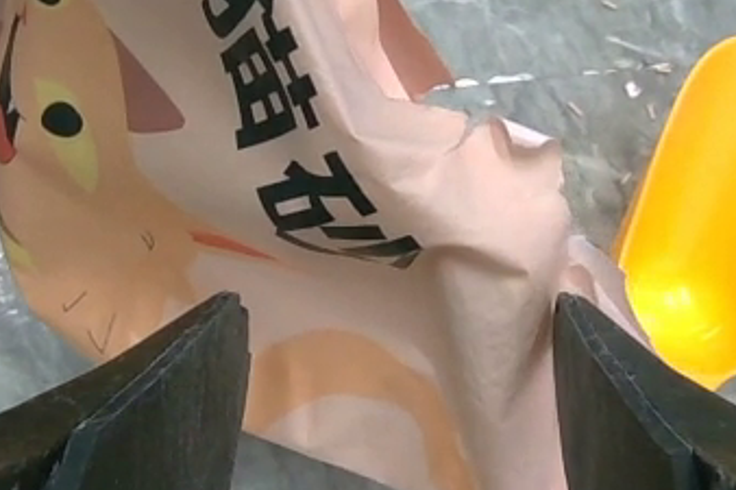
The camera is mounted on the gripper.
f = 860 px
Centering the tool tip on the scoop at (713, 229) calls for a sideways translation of 4 inches to the right.
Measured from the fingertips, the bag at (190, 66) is 2 inches away.
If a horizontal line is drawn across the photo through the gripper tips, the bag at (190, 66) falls above it.
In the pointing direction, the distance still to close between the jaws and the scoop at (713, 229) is 4 inches.
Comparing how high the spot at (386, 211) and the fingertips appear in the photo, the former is higher.
